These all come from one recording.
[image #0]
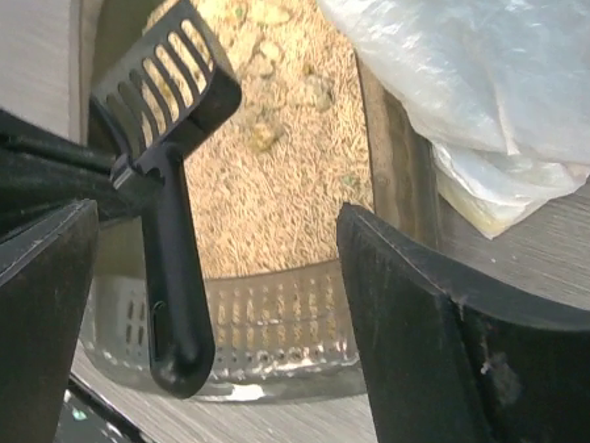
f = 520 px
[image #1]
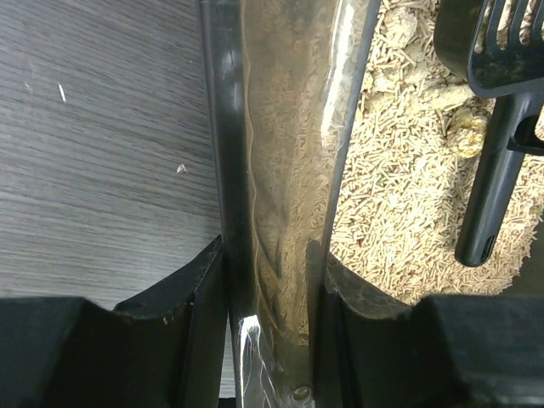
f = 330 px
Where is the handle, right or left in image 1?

Right.

